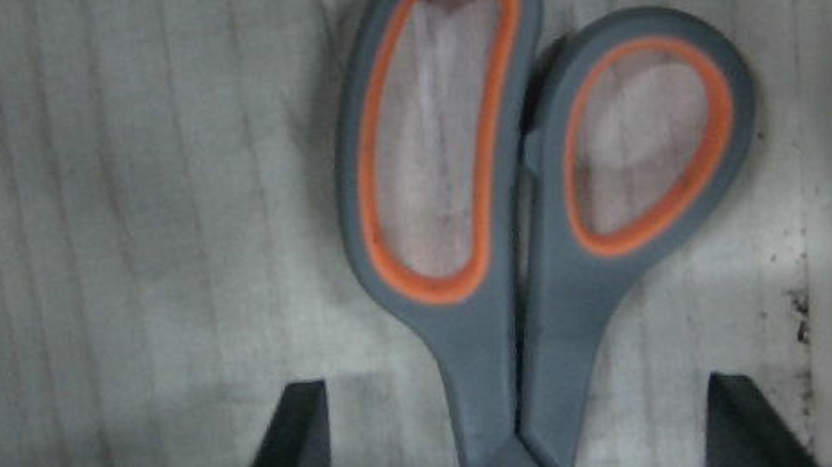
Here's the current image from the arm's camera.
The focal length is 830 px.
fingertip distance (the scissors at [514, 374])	0.7 centimetres
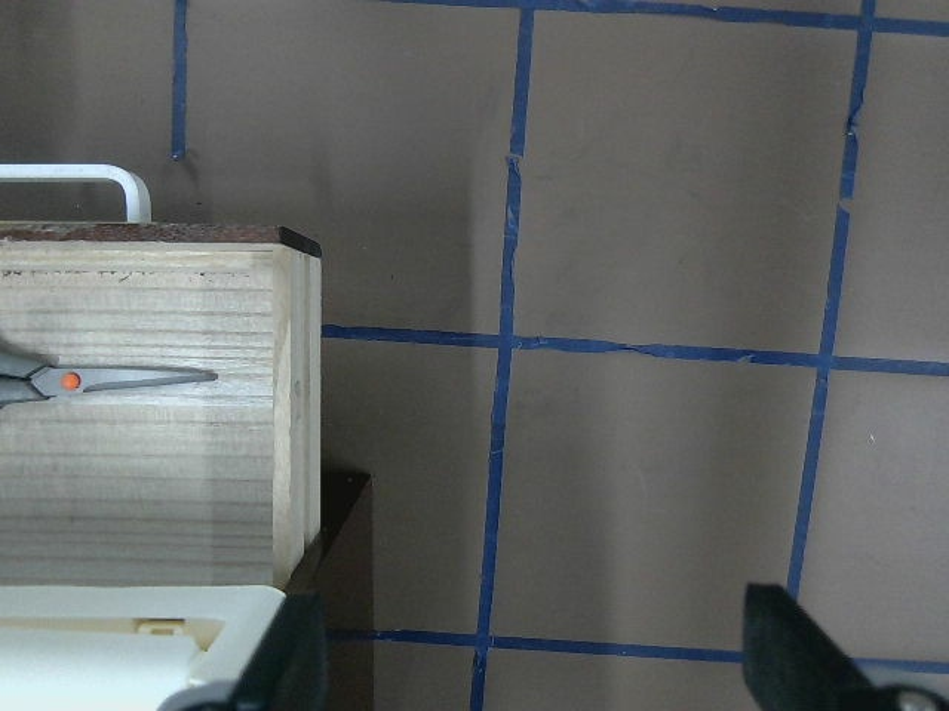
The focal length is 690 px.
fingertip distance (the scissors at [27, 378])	36.2 centimetres
